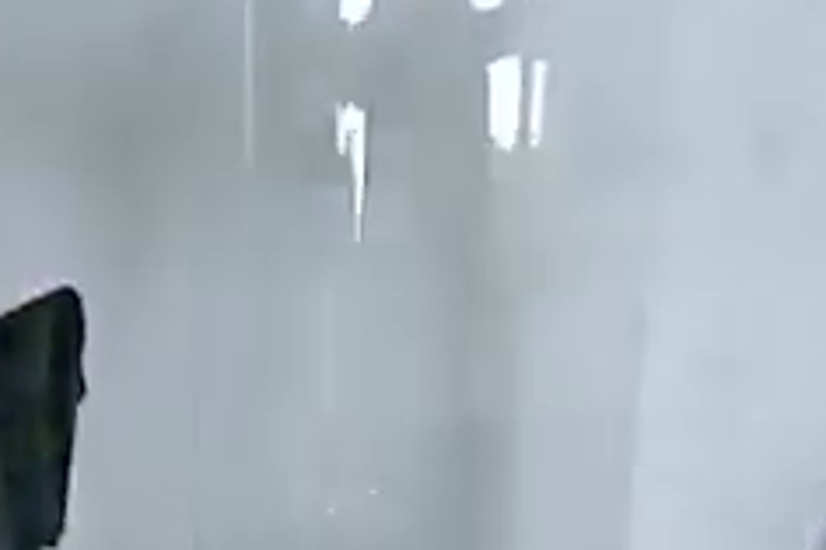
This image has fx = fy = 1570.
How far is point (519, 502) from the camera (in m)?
0.180
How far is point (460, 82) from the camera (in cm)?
16.8
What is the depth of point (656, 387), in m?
0.176
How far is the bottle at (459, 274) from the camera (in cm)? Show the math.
Physical size ≈ 4.7 cm
Endpoints: (214, 253), (643, 290)
Apparent size = √((643 − 214)² + (290 − 253)²) = 431 px
Depth = focal length × physical size ÷ apparent size = 1570 × 4.7 ÷ 431 = 17.1 cm
